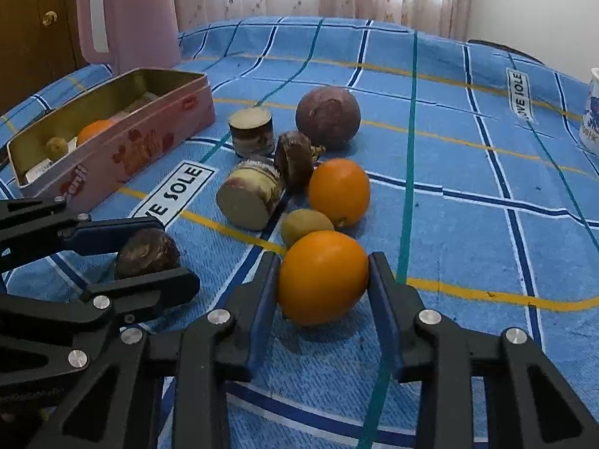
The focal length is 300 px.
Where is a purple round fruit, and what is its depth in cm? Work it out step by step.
Position in the image: (329, 111)
Opposite edges: (307, 93), (351, 138)
Size in pixels = sqrt((351 - 307)**2 + (138 - 93)**2) = 63 px
True size ~ 4.7 cm
Distance = focal length * true size / size in pixels = 300 * 4.7 / 63 = 22.4 cm
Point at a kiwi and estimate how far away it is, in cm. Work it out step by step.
Position in the image: (299, 222)
Opposite edges: (281, 234), (325, 215)
Size in pixels = sqrt((325 - 281)**2 + (234 - 215)**2) = 48 px
True size ~ 2.5 cm
Distance = focal length * true size / size in pixels = 300 * 2.5 / 48 = 15.6 cm
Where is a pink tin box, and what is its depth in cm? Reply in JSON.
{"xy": [155, 109], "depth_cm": 20.9}
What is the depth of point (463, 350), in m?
0.063
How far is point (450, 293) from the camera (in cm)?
13.1
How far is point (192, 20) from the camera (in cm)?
94.5
